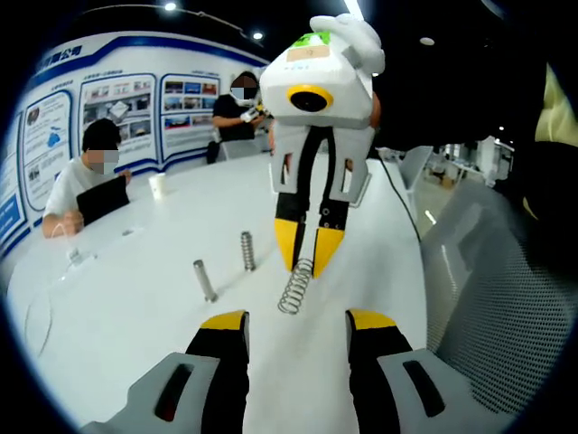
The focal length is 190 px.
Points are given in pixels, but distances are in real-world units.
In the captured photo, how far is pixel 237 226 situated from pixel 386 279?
29.6 centimetres

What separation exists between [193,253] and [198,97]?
2.584 m

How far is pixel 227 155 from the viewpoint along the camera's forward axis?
1381mm

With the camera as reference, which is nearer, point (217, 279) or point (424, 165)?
point (217, 279)

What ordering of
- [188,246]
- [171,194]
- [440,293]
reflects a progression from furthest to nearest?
[171,194]
[188,246]
[440,293]

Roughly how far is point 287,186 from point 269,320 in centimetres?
14.2

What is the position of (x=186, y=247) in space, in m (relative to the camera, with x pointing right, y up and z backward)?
(-0.196, -0.046, -0.308)

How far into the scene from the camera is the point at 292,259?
159mm

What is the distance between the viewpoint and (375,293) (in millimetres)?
221

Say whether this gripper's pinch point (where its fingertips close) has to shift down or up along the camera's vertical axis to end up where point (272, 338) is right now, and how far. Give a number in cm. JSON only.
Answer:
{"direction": "down", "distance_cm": 6.0}

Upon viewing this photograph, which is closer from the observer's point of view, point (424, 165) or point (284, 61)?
point (284, 61)

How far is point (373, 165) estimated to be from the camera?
1.139m

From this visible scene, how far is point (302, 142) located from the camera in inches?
5.83

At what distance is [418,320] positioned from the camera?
0.563ft

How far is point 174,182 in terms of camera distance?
0.777 m

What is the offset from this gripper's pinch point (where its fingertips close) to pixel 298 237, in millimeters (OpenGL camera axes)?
(0, 46, -42)

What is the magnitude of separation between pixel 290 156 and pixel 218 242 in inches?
9.31

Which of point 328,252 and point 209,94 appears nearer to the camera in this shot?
point 328,252

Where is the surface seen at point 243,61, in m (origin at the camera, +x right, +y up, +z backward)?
(-0.838, 2.654, -2.270)

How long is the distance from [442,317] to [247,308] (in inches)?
10.18

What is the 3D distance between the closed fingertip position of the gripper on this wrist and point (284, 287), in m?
0.123

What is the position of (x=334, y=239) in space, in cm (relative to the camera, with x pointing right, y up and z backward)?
(3.1, -1.3, -14.4)

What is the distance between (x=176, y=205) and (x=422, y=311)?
2.056ft

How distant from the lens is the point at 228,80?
7.198 ft

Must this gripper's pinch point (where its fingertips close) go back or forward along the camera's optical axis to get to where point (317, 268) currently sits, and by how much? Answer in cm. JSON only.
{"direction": "forward", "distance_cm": 3.8}

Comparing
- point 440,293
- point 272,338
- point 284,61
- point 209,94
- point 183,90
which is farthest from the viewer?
point 209,94

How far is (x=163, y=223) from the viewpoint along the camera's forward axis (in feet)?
1.282
